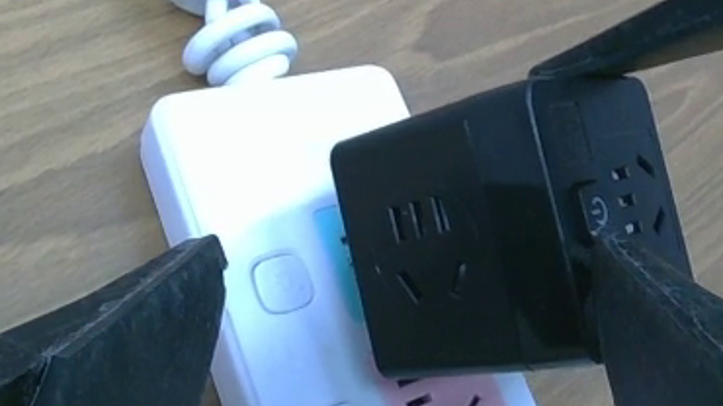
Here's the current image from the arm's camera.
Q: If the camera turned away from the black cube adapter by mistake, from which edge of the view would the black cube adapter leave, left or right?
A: Right.
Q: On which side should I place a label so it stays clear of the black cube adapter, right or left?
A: Left.
